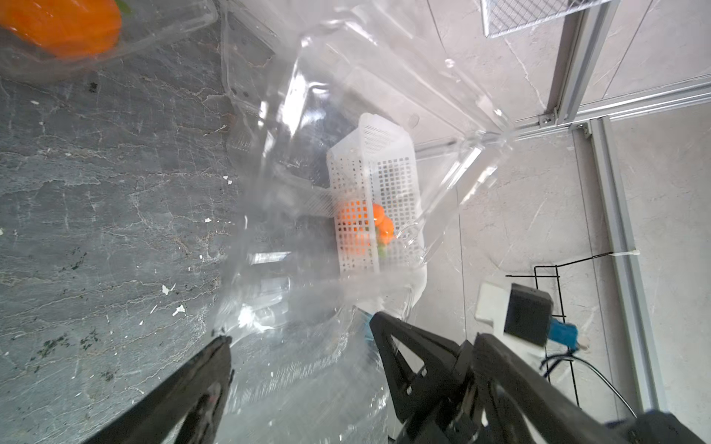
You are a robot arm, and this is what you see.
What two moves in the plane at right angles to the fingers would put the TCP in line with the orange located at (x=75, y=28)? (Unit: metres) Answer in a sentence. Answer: For the TCP to aim directly at the orange located at (x=75, y=28), the required in-plane correction is 0.189 m left and 0.116 m up.
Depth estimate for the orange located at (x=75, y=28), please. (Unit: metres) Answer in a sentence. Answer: Seen from the camera, the orange located at (x=75, y=28) lies at a depth of 0.168 m.
